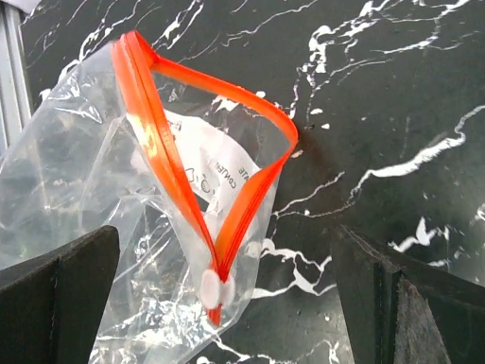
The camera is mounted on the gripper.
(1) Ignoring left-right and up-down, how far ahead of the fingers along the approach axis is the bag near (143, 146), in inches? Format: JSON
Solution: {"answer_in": 0.8}
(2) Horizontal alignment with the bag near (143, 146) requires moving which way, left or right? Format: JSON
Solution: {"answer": "left"}
